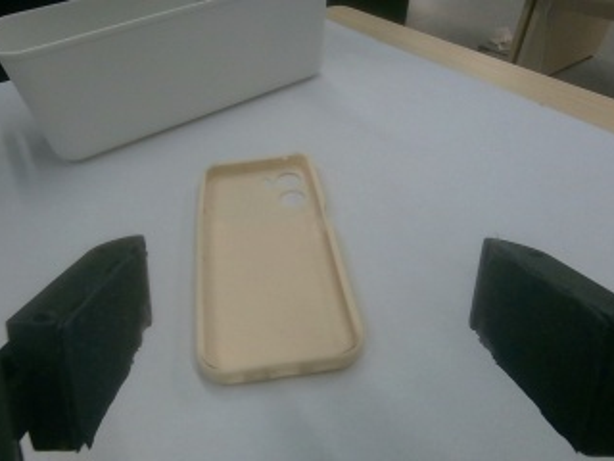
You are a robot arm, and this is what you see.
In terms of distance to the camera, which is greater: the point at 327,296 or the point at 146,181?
the point at 146,181
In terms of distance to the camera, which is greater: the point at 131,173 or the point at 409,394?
the point at 131,173
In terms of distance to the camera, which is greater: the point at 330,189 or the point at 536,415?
the point at 330,189
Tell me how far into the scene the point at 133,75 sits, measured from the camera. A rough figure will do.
~308 mm
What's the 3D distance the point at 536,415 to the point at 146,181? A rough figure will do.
~277 mm
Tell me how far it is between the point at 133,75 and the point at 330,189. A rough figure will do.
~175 mm
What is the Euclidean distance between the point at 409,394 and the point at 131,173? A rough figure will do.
~251 mm
